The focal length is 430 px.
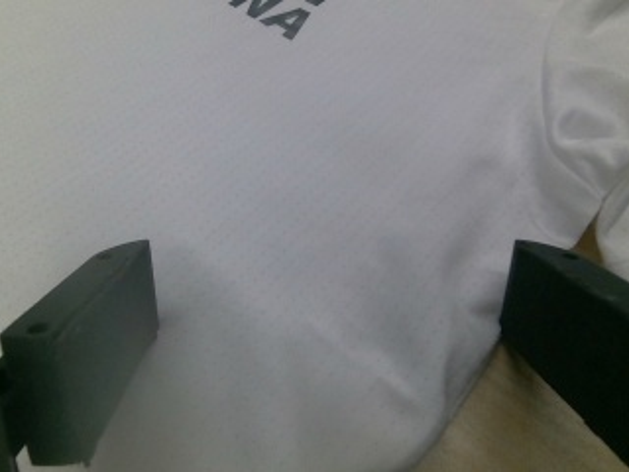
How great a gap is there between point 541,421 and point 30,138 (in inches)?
6.75

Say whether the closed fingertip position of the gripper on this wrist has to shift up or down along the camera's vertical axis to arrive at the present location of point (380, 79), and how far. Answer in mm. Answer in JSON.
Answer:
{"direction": "up", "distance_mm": 63}

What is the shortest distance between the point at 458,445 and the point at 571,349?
31mm

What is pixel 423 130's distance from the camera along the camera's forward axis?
14.3 centimetres

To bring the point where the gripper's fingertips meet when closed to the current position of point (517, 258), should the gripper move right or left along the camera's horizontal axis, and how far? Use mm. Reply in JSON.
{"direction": "right", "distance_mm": 41}

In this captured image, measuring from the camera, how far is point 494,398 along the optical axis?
3.83 inches

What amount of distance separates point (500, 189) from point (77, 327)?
118 millimetres

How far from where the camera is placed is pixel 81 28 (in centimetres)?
15.8

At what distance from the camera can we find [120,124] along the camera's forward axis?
5.44 inches

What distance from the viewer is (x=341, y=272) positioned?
0.365 feet

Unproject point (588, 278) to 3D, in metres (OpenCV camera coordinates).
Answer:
(0.050, 0.008, 0.081)

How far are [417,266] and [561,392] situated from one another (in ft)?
0.136

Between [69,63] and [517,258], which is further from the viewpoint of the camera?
[69,63]

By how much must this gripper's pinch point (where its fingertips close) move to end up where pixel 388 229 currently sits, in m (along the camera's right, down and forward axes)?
(0.018, -0.008, 0.006)

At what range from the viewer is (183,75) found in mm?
154

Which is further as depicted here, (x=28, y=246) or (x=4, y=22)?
(x=4, y=22)

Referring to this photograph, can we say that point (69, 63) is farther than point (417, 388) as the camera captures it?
Yes

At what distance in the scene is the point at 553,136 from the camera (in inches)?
5.41

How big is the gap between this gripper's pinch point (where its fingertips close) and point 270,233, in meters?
0.017

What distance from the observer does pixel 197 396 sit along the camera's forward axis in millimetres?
94

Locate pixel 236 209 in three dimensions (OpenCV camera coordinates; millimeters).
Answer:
(-22, -8, 121)

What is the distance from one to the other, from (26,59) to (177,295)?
117 millimetres

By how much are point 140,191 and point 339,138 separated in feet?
0.210

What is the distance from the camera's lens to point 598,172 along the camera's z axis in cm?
13.0

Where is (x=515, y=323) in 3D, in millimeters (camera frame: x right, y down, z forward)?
(44, 19, 96)

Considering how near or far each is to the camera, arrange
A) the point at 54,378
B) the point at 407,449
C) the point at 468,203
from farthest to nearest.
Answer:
the point at 468,203, the point at 407,449, the point at 54,378

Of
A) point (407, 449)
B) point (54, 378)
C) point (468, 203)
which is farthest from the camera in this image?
point (468, 203)
